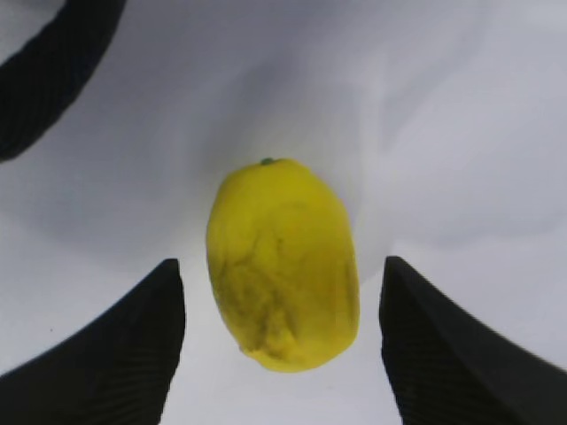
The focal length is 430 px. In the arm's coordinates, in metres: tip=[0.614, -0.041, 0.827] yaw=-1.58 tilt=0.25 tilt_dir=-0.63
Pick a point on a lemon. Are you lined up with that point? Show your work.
Lemon: at (282, 239)
Where the gripper would land: (278, 281)
Offset right in the image ≈ 0.001 m
Offset up in the image ≈ 0.012 m
Image right, in the arm's axes = (cos(yaw), sin(yaw)) = (cos(-1.58), sin(-1.58)) = (-0.009, -1.000)
Image up, in the arm's axes = (-sin(yaw), cos(yaw)) = (1.000, -0.009)
Move = offset right × image right + offset up × image up = 0.001 × (-0.009, -1.000) + 0.012 × (1.000, -0.009) = (0.012, -0.001) m
New position = tip + move = (0.614, -0.041) + (0.012, -0.001) = (0.626, -0.042) m
Distance to move = √(0.012² + (-0.001)²) = 0.012 m
Lined up (within 0.02 m)? 0.012 < 0.02, so yes
